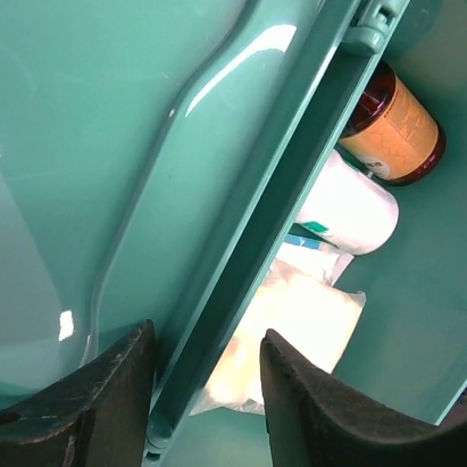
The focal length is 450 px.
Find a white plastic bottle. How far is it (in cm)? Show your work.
Location: (347, 209)
Opposite edges: (332, 242), (370, 179)
Size in the image = √((370 - 332)² + (242 - 179)²) = 74 px
Real size ≈ 4.0 cm
Depth = focal length × real size / size in the image = 450 × 4.0 / 74 = 24.3 cm
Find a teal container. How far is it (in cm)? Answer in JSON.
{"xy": [81, 169], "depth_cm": 13.3}
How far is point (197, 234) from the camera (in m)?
0.138
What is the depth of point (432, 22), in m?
0.187
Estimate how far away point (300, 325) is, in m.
0.226
